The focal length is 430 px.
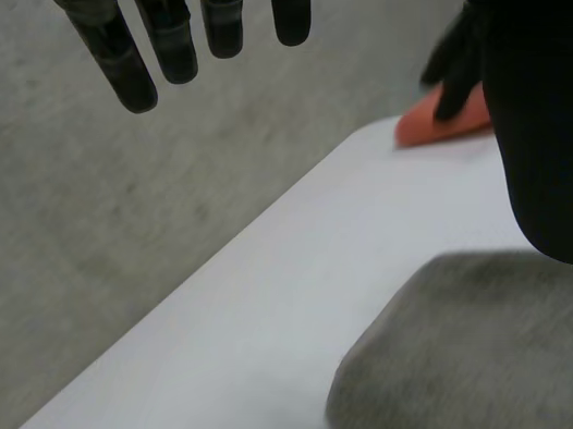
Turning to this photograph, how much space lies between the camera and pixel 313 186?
772mm

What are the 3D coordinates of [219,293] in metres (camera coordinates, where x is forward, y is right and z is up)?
(0.580, -0.089, -0.106)

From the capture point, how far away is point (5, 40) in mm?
559

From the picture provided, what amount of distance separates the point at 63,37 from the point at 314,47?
0.487m

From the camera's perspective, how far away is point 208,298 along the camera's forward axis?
0.586 metres

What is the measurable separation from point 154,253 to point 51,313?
0.157 metres

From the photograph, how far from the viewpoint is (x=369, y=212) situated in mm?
551

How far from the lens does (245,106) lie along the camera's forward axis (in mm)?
786

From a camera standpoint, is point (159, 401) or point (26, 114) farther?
point (26, 114)

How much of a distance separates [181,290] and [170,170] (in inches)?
7.49

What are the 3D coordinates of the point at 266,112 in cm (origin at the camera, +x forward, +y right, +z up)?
(81.4, -3.8, 19.4)

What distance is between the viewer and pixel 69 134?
0.601 meters

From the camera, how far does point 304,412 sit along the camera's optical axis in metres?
0.320

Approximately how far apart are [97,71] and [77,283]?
30.5 cm

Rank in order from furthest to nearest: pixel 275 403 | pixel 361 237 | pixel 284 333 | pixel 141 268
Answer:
pixel 141 268
pixel 361 237
pixel 284 333
pixel 275 403

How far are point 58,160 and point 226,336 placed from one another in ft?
1.123

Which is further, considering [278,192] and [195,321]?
[278,192]

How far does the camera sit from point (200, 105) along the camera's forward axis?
729mm

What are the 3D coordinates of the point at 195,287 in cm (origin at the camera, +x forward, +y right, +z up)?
(64.3, -13.4, -10.9)

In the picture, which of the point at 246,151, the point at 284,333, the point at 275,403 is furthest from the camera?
the point at 246,151

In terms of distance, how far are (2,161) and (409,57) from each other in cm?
95.3

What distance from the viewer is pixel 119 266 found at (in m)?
0.637

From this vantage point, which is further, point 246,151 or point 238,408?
point 246,151
